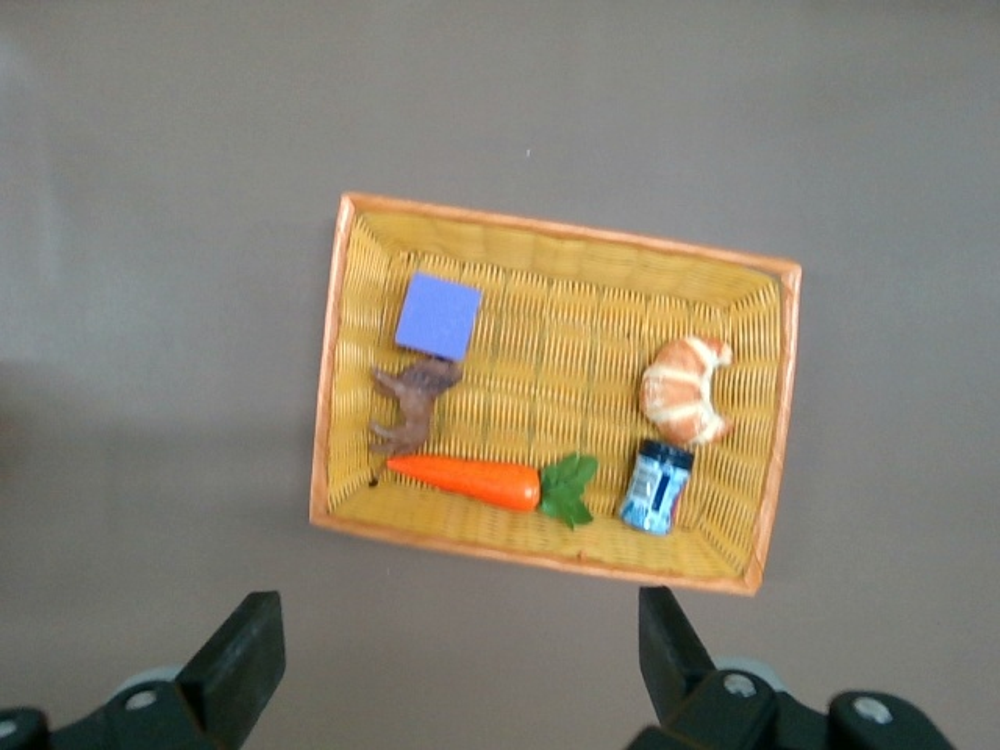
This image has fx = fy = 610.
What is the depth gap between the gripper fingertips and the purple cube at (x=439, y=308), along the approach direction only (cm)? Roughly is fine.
35 centimetres.
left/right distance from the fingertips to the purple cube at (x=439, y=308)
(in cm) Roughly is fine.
Left 4 centimetres.
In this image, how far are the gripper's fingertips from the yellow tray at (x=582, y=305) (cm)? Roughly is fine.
43 centimetres.
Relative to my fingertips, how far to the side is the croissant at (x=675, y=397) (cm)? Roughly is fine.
Right 16 centimetres.
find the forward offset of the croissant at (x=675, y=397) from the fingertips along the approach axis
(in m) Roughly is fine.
0.36 metres.
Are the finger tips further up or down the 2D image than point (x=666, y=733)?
Up.
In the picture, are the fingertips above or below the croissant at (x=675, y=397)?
Below.
